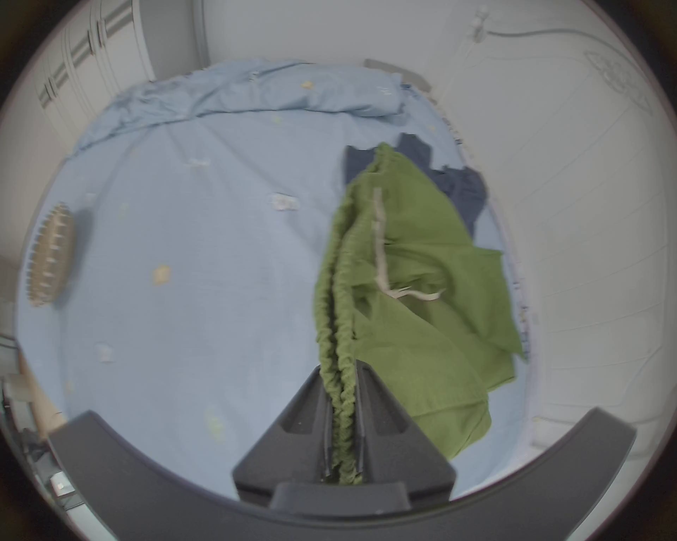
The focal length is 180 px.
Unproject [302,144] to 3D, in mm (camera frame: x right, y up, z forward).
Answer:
(-75, 270, 341)

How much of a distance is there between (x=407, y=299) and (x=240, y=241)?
0.852 ft

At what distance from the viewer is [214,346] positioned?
207 mm

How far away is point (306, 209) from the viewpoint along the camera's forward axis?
29.2cm

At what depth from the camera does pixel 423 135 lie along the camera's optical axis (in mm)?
444

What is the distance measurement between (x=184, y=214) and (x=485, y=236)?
62.3 cm

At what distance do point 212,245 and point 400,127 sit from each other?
0.572 meters

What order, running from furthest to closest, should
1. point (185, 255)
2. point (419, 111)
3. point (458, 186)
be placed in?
point (419, 111), point (458, 186), point (185, 255)

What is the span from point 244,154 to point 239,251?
222 millimetres

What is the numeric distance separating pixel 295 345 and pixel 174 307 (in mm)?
191

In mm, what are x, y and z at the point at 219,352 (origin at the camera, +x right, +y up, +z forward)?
(-159, -110, 206)

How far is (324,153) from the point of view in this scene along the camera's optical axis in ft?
1.121

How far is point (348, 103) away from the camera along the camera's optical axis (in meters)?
0.382

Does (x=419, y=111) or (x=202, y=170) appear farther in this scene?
(x=419, y=111)

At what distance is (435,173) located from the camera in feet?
1.143

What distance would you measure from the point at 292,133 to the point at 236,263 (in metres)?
0.323

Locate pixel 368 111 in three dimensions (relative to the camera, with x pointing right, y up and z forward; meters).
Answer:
(0.085, 0.438, 0.401)

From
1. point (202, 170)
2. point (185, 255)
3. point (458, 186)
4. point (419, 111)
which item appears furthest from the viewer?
point (419, 111)

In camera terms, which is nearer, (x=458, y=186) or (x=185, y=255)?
(x=185, y=255)

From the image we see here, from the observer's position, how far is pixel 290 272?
0.256 meters

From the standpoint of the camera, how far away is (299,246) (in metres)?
0.270

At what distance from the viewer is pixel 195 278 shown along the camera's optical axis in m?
0.229

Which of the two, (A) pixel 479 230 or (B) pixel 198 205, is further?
(A) pixel 479 230
